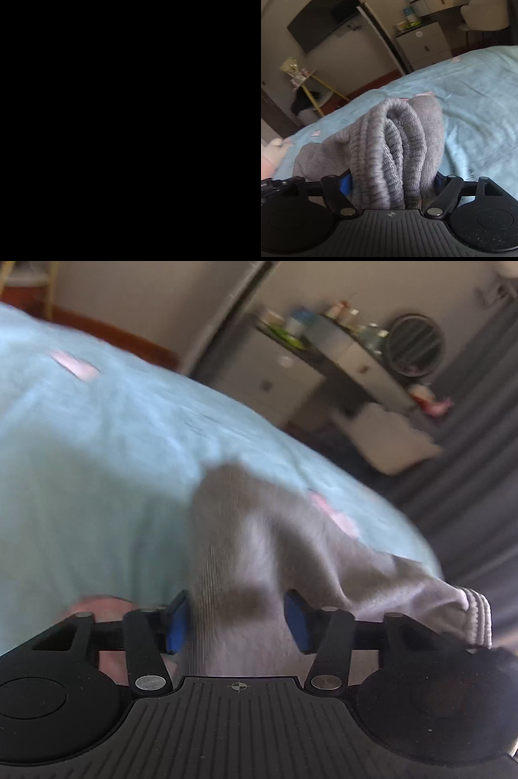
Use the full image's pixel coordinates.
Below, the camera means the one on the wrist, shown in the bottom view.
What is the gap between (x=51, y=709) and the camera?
0.136 feet

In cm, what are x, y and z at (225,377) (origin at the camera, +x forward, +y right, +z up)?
(123.7, -14.0, 64.3)

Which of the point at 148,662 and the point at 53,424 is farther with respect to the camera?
the point at 53,424

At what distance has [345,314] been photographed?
128.2 cm

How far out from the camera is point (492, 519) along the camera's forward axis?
1.084m

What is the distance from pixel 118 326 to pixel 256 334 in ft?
2.793

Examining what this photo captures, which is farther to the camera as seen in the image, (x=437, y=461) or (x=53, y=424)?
(x=437, y=461)

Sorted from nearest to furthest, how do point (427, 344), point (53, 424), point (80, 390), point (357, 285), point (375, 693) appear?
point (375, 693)
point (53, 424)
point (80, 390)
point (357, 285)
point (427, 344)

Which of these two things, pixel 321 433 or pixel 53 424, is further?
pixel 321 433

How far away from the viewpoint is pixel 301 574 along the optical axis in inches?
6.27

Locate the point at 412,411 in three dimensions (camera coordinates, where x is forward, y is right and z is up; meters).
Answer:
(1.413, 0.846, 0.596)

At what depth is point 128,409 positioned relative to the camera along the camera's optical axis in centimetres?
30.0

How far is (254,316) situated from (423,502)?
52.23 inches

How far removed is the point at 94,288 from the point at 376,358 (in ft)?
5.102

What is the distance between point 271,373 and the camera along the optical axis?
4.049 ft

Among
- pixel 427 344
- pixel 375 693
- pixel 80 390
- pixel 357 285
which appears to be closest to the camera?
pixel 375 693

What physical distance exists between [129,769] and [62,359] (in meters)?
0.414

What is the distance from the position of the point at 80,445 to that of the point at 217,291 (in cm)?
152.4

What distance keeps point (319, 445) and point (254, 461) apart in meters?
1.436

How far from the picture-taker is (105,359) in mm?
325

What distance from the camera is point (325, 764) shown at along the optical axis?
0.038 metres

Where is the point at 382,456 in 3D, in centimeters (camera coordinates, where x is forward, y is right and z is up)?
(135.4, 60.5, 31.0)

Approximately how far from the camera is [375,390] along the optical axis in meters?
1.321
